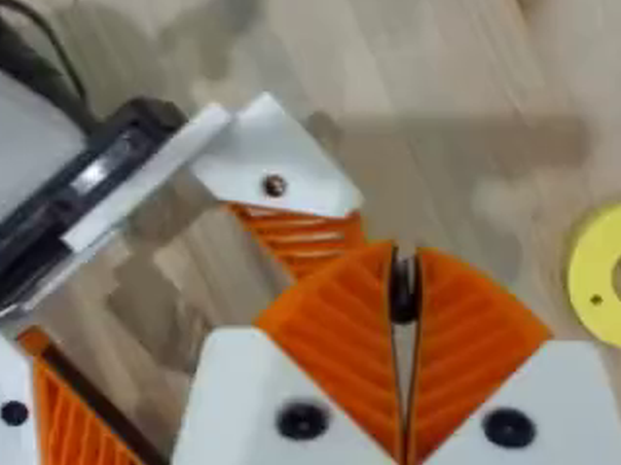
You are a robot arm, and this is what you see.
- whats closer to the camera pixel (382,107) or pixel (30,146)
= pixel (30,146)
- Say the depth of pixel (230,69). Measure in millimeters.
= 428
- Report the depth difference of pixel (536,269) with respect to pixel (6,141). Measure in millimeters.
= 207
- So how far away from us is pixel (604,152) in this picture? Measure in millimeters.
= 415
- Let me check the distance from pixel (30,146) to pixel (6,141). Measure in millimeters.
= 8
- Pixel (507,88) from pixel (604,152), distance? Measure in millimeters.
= 71
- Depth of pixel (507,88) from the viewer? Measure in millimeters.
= 415
